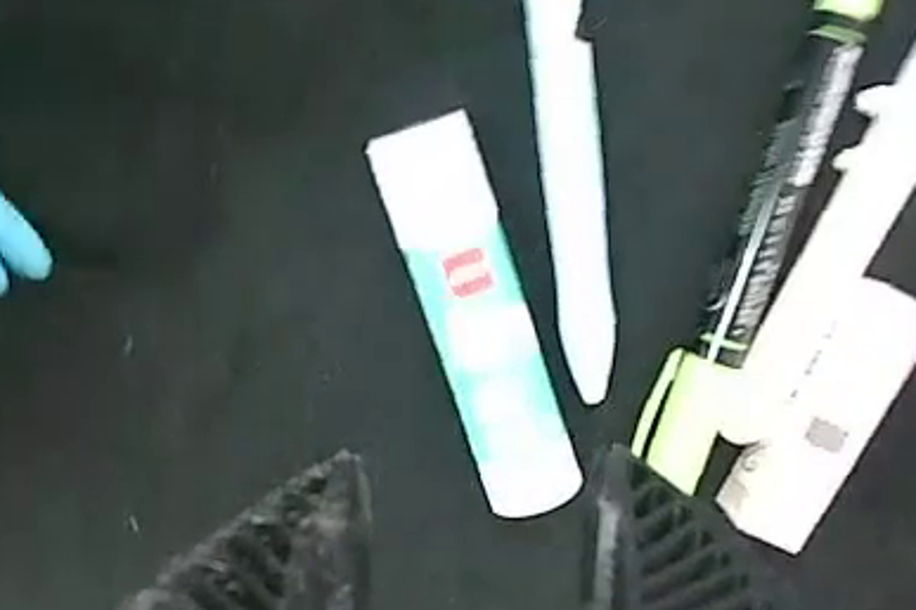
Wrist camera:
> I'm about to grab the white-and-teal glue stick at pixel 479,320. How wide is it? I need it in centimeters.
The true width of the white-and-teal glue stick at pixel 479,320 is 2.0 cm.
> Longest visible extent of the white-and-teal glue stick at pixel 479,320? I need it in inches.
Physically, the white-and-teal glue stick at pixel 479,320 is about 3.2 in in length.
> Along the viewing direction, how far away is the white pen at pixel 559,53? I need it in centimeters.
The depth of the white pen at pixel 559,53 is 21.4 cm.
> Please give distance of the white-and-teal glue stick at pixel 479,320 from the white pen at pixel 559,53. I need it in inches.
The real-world distance between the white-and-teal glue stick at pixel 479,320 and the white pen at pixel 559,53 is approximately 2.2 in.
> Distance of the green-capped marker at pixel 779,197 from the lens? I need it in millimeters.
From the viewpoint of this photo, the green-capped marker at pixel 779,197 is 230 mm away.
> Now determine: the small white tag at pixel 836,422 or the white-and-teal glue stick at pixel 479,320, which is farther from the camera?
Comparing the white-and-teal glue stick at pixel 479,320 and the small white tag at pixel 836,422, the more distant object is the small white tag.
